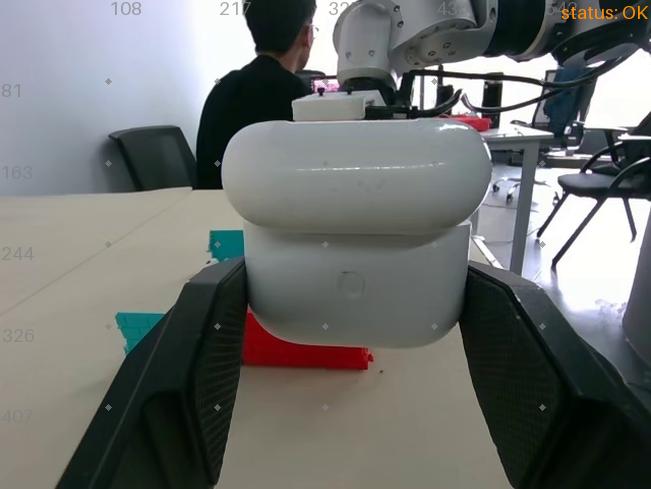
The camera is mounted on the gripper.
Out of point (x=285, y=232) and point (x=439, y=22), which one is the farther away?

point (x=439, y=22)

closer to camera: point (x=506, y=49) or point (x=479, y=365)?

point (x=479, y=365)

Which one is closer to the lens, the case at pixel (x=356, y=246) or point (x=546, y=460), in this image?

point (x=546, y=460)

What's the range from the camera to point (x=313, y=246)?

8.4 cm

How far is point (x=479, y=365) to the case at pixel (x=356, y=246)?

3.6 cm

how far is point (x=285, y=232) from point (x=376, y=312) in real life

2.6 cm

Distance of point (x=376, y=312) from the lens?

8.7 cm

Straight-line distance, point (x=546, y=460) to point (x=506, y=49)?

34.6 cm

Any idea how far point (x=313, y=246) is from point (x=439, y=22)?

29.3 cm

